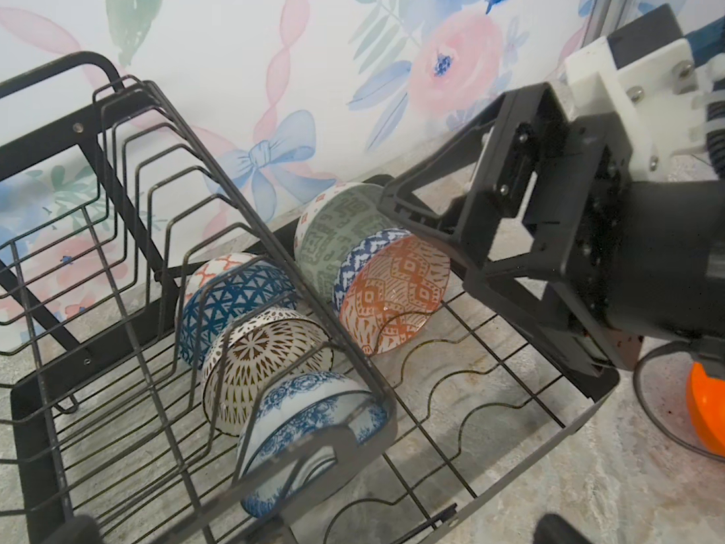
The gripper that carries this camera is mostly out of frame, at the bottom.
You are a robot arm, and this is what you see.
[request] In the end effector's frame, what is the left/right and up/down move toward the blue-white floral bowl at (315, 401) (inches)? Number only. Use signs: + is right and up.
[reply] 0.1, -3.9
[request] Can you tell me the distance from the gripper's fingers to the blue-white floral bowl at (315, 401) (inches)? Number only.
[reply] 7.4
